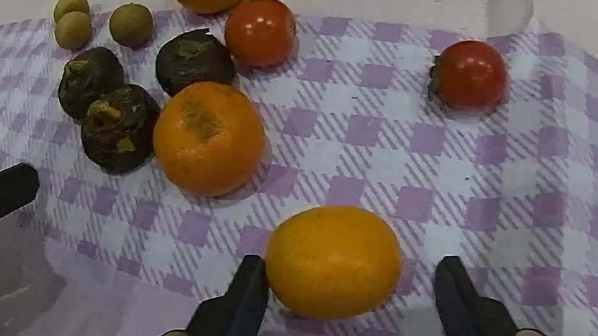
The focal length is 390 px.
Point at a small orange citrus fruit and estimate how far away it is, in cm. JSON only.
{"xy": [333, 261], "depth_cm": 10.2}
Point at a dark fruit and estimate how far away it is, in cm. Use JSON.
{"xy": [192, 57], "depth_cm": 14.7}
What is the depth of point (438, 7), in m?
0.178
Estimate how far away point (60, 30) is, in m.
0.175
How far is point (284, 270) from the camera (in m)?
0.105
